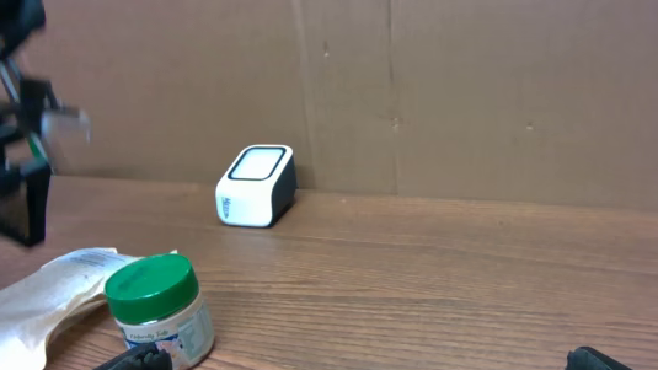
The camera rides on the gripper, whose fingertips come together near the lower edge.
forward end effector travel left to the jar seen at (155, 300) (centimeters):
17.4
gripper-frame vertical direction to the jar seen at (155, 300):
down
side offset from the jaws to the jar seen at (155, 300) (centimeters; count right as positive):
-16.7
